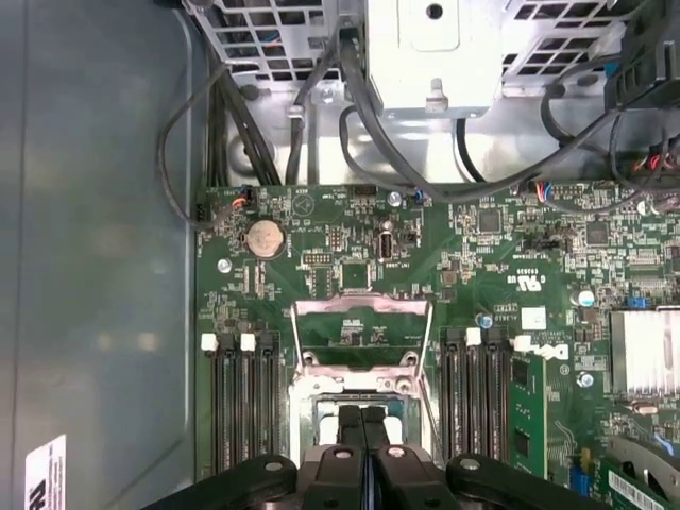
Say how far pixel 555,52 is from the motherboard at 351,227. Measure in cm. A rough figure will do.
14 cm
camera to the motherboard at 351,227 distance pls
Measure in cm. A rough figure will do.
23 cm
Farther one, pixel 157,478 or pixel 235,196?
pixel 235,196
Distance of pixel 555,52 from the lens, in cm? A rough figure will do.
21 cm
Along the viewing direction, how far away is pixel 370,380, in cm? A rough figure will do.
22 cm
